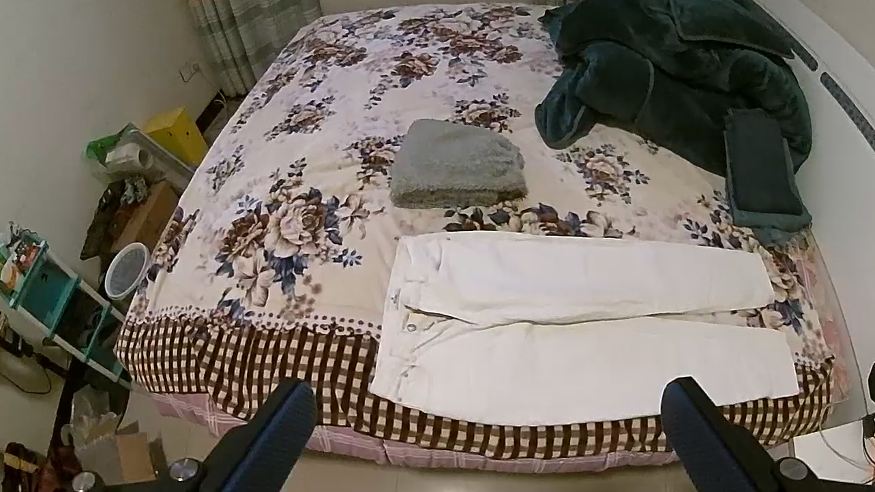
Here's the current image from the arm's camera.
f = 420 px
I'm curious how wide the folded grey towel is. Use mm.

303 millimetres

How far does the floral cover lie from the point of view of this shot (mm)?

1012 millimetres

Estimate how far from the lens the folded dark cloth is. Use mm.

903 millimetres

